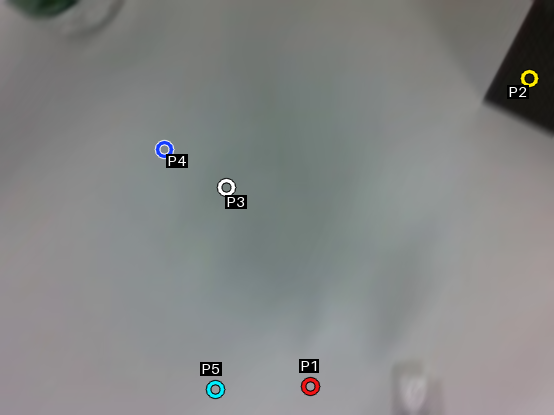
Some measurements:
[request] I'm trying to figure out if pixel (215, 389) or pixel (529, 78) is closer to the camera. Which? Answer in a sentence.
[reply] Pixel (529, 78) is nearer the lens.
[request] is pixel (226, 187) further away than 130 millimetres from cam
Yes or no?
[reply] Yes
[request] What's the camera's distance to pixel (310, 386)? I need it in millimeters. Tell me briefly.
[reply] 256 millimetres or so.
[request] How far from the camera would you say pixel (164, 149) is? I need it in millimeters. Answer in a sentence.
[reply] Its depth is about 284 millimetres.
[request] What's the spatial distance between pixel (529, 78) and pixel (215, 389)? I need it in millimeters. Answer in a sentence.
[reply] My estimate is 201 millimetres.
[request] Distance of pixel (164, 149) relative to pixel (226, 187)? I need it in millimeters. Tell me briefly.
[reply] Around 41 millimetres.
